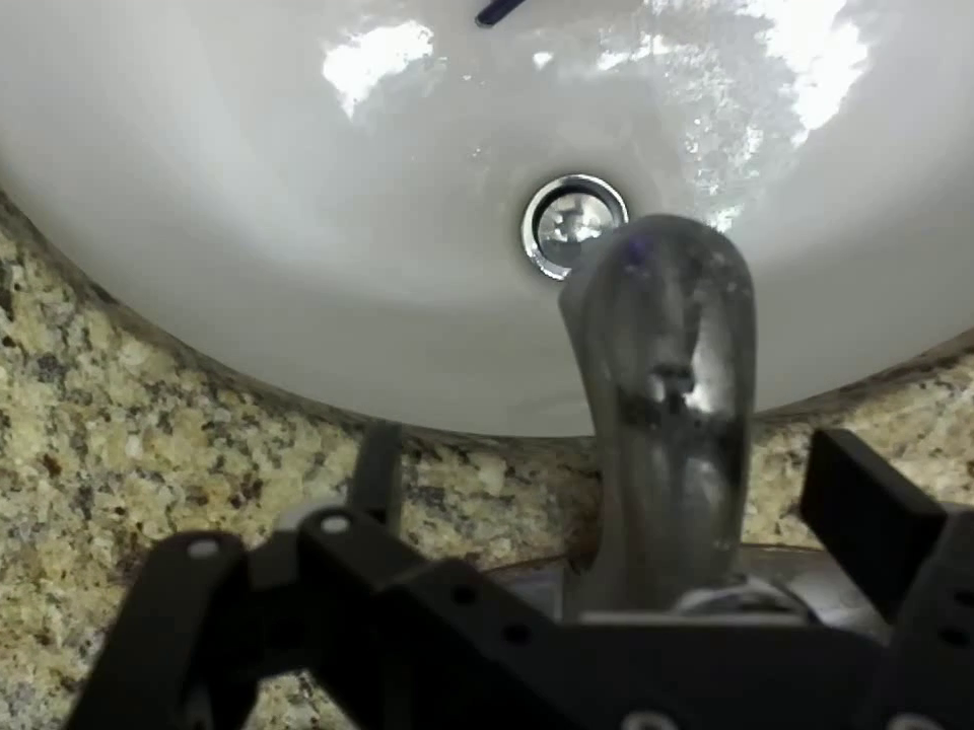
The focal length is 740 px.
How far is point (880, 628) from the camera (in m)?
0.24
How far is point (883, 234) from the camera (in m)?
0.30
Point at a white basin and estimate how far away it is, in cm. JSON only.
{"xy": [279, 160], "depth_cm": 32.2}
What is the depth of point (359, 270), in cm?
33.9
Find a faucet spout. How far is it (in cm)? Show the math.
Location: (657, 300)
Opposite edges: (593, 416), (750, 414)
Span in the image = √((750 - 593)² + (416 - 414)²) = 157 px
Physical span ≈ 3.3 cm
Distance from the camera = focal length × physical span / span in the image = 740 × 3.3 / 157 = 15.6 cm
